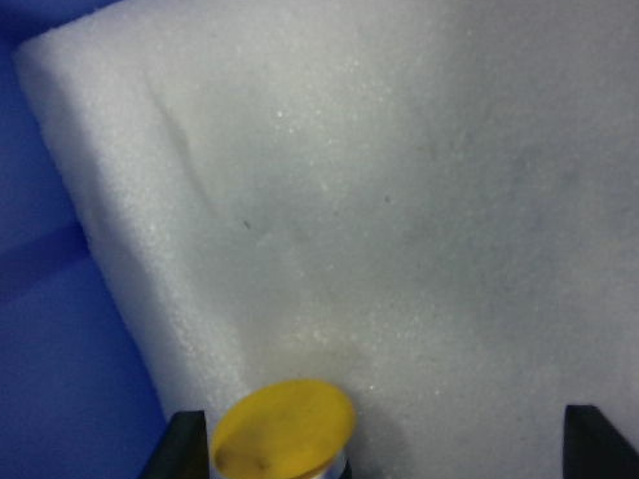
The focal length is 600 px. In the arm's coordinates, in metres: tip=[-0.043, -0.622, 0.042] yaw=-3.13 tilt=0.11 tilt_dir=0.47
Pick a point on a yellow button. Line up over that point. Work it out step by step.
Yellow button: at (281, 435)
Spot straight below the gripper: (382, 397)
Error right in the picture ≈ -0.026 m
Error up in the picture ≈ -0.002 m
Picture right, in the arm's axes = (cos(yaw), sin(yaw)) = (cos(-3.13), sin(-3.13)) = (-1.000, -0.012)
Picture up, in the arm's axes = (-sin(yaw), cos(yaw)) = (0.012, -1.000)
Move = error right · picture right + error up · picture up = -0.026 · (-1.000, -0.012) + (-0.002) · (0.012, -1.000) = (0.026, 0.002) m
Target = tip + move = (-0.043, -0.622) + (0.026, 0.002) = (-0.017, -0.620) m
Length of the move = √(0.026² + 0.002²) = 0.026 m
Lined up to begin with (within 0.02 m)? 0.026 ≥ 0.02, so no
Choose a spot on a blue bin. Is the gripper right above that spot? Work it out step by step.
Blue bin: at (39, 414)
Spot straight below the gripper: (382, 397)
Error right in the picture ≈ -0.082 m
Error up in the picture ≈ 0.012 m (measured parallel to the ground, though from here the point appears below the landing spot)
Picture right, in the arm's axes = (cos(yaw), sin(yaw)) = (cos(-3.13), sin(-3.13)) = (-1.000, -0.012)
Picture up, in the arm's axes = (-sin(yaw), cos(yaw)) = (0.012, -1.000)
Move = error right · picture right + error up · picture up = -0.082 · (-1.000, -0.012) + 0.012 · (0.012, -1.000) = (0.082, -0.011) m
Target = tip + move = (-0.043, -0.622) + (0.082, -0.011) = (0.039, -0.633) m
Length of the move = √(0.082² + (-0.011)²) = 0.083 m
Lined up (within 0.02 m)? 0.083 ≥ 0.02, so no
